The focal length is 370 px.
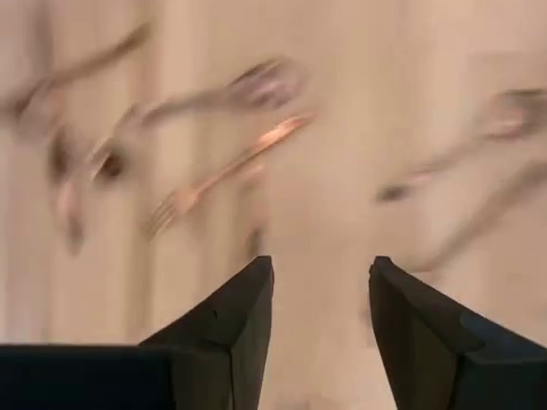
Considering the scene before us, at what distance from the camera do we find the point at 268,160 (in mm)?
322

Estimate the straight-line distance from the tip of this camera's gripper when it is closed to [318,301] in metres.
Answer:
0.22

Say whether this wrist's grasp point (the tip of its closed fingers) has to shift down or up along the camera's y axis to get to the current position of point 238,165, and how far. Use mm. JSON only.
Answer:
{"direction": "up", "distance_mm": 54}

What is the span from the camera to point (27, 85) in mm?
349

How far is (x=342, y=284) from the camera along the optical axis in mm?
312

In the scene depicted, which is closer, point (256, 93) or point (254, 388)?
point (254, 388)

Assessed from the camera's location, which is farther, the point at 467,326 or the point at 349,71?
the point at 349,71

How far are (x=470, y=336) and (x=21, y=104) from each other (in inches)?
16.17

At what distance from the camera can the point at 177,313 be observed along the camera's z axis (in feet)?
1.08

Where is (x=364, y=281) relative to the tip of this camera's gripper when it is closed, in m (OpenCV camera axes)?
(0.062, 0.046, 0.201)

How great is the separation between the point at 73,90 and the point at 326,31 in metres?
0.24

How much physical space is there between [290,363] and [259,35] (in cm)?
28.8

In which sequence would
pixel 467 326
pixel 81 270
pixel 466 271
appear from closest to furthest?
pixel 467 326 → pixel 466 271 → pixel 81 270

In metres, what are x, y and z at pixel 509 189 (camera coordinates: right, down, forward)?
(0.197, -0.013, 0.298)

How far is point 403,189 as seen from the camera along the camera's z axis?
30.8cm

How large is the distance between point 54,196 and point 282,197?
21.0 centimetres

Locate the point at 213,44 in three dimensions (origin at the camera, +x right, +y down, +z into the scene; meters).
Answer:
(-0.053, -0.143, 0.331)

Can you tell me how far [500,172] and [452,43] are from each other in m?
0.12

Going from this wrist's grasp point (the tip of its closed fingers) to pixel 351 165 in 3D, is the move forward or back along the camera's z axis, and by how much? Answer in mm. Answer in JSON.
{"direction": "forward", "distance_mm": 205}

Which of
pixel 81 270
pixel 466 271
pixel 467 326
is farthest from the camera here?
pixel 81 270

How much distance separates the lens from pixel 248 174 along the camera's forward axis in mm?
324

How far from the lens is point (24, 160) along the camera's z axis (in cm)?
34.8

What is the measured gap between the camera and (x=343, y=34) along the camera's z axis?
0.32 m

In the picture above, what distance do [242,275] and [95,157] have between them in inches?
11.84

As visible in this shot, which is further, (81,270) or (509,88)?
(81,270)

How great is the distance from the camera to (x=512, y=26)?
0.30 metres

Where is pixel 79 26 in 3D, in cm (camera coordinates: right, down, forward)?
(-17.9, -16.5, 34.5)
